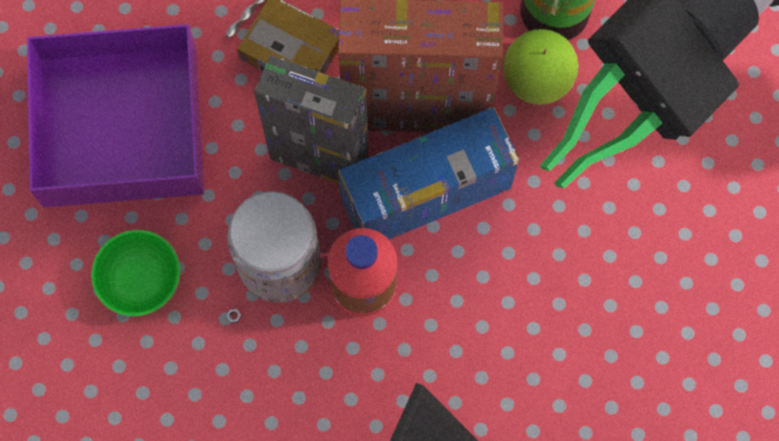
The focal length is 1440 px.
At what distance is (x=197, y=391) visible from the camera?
1449mm

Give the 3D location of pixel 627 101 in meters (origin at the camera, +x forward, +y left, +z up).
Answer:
(1.536, -0.254, 0.127)

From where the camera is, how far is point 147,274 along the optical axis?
1478mm

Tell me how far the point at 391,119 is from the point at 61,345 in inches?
16.06

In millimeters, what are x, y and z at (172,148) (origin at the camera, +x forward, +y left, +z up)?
(1517, 228, 76)

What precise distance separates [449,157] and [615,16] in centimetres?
29.1

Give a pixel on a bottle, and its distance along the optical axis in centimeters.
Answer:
(363, 271), 136.2 centimeters

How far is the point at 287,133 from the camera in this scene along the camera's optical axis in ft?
4.626

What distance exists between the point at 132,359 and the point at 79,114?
0.271 meters

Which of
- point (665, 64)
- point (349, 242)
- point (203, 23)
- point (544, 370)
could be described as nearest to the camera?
point (665, 64)

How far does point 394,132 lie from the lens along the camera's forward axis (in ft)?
5.005

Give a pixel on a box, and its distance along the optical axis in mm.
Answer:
[289, 38], 1525 mm

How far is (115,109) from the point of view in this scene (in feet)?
5.015

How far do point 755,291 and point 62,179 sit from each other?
727 millimetres

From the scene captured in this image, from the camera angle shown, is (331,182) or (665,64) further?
(331,182)

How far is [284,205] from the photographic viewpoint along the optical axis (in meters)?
1.373

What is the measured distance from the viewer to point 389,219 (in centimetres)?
141.8

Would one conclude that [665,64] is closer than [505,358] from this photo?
Yes

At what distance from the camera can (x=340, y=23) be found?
1.332 metres
